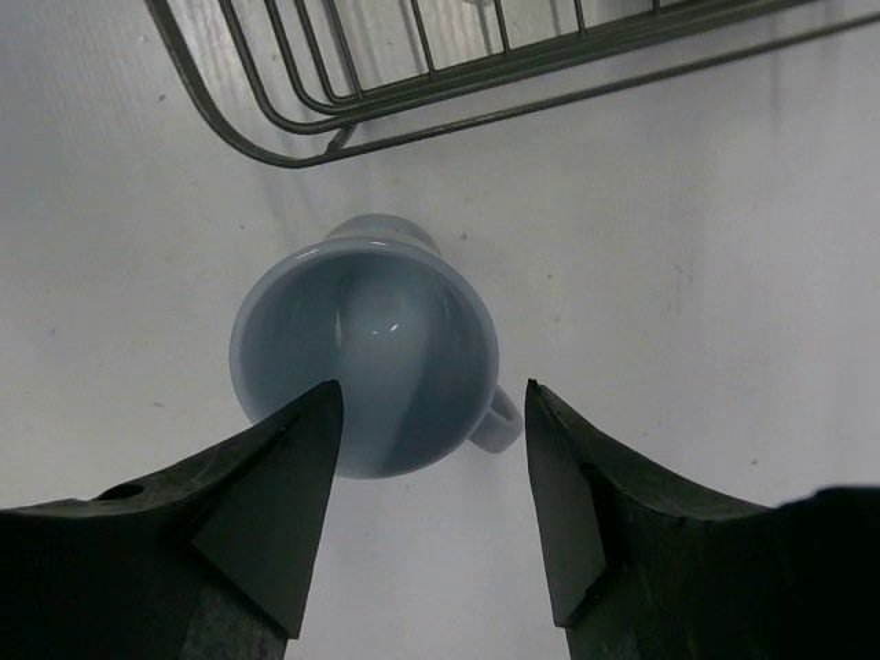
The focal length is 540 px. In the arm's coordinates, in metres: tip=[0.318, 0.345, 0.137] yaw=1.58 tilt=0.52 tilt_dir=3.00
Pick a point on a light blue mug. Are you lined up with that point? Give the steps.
Light blue mug: pixel (365, 310)
Spot straight below the gripper: (422, 300)
Error right in the image ≈ -0.025 m
Error up in the image ≈ -0.008 m
Image right, in the arm's axes = (cos(yaw), sin(yaw)) = (cos(1.58), sin(1.58)) = (-0.009, 1.000)
Image up, in the arm's axes = (-sin(yaw), cos(yaw)) = (-1.000, -0.009)
Move = error right × image right + error up × image up = -0.025 × (-0.009, 1.000) + (-0.008) × (-1.000, -0.009) = (0.008, -0.025) m
New position = tip + move = (0.318, 0.345) + (0.008, -0.025) = (0.326, 0.320) m
Length of the move = √(0.008² + (-0.025)²) = 0.026 m
Lined up (within 0.02 m)? 0.026 ≥ 0.02, so no
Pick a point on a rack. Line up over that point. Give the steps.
Rack: pixel (450, 48)
Spot straight below the gripper: (422, 300)
Error right in the image ≈ 0.015 m
Error up in the image ≈ 0.100 m
Image right, in the arm's axes = (cos(yaw), sin(yaw)) = (cos(1.58), sin(1.58)) = (-0.009, 1.000)
Image up, in the arm's axes = (-sin(yaw), cos(yaw)) = (-1.000, -0.009)
Move = error right × image right + error up × image up = 0.015 × (-0.009, 1.000) + 0.100 × (-1.000, -0.009) = (-0.100, 0.014) m
New position = tip + move = (0.318, 0.345) + (-0.100, 0.014) = (0.218, 0.359) m
Length of the move = √((-0.100)² + 0.014²) = 0.101 m
Lined up already (within 0.02 m)? 0.101 ≥ 0.02, so no
